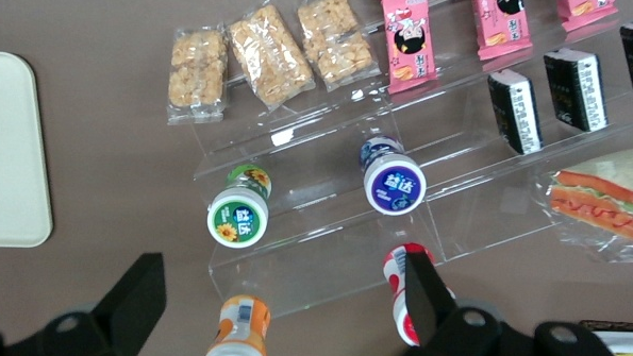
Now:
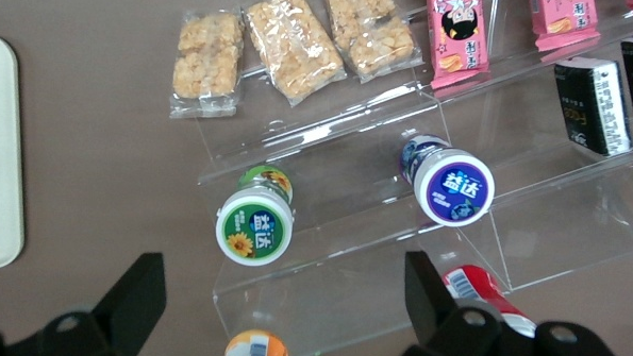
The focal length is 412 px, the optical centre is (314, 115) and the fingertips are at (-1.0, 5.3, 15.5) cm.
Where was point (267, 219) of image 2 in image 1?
[247, 212]
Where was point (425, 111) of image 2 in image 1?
[380, 115]
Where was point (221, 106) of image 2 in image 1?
[210, 113]
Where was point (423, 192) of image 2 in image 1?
[369, 189]
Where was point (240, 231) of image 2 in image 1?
[226, 222]
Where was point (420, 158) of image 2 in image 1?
[370, 160]
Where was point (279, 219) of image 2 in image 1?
[256, 212]
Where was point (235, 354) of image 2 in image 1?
[227, 313]
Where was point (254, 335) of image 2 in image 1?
[242, 299]
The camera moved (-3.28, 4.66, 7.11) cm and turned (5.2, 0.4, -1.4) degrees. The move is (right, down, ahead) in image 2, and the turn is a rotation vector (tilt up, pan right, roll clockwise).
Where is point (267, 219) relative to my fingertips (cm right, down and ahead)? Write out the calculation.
Match in image 1: (247, 212)
Lens distortion: small
With the camera's turn undone = (247, 212) rotated by (-5.2, -0.4, 1.4) degrees = (239, 251)
Disparity in y = 251 - 219 = 32 px
Pixels from centre = 251 - 115 = 136 px
Depth = (focal length * move down - pixels from centre * move ahead) / disparity = (412 * 4.66 - 136 * 7.11) / 32 = (1919.92 - 966.96) / 32 = 952.96 / 32 = 29.8 cm
Right of the camera = (x - centre x) * depth / focal length = (267 - 314) * 29.8 / 412 = -3.4 cm
Down from the camera = (y - centre y) * depth / focal length = (219 - 115) * 29.8 / 412 = 7.5 cm
From the fingertips = (right, down, depth) - fingertips = (-3.4, 7.5, 29.8) - (-1.0, 5.3, 15.5) = (-2.4, 2.2, 14.3) cm
If I closed now, would that point be between the fingertips? no
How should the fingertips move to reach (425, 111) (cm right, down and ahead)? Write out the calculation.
Match in image 1: (380, 115)
Lens distortion: small
With the camera's turn undone = (380, 115) rotated by (-5.2, -0.4, 1.4) degrees = (377, 154)
Disparity in x = 377 - 425 = -48 px
Pixels from centre = 377 - 314 = 63 px
Depth = (focal length * move right - pixels from centre * move ahead) / disparity = (412 * (-3.28) - 63 * 7.11) / (-48) = (-1351.36 - 447.93) / (-48) = -1799.29 / (-48) = 37.5 cm
Right of the camera = (x - centre x) * depth / focal length = (425 - 314) * 37.5 / 412 = 10.1 cm
Down from the camera = (y - centre y) * depth / focal length = (111 - 115) * 37.5 / 412 = -0.4 cm
From the fingertips = (right, down, depth) - fingertips = (10.1, -0.4, 37.5) - (-1.0, 5.3, 15.5) = (11.1, -5.7, 22.0) cm
If I closed now, would that point be between the fingertips? no
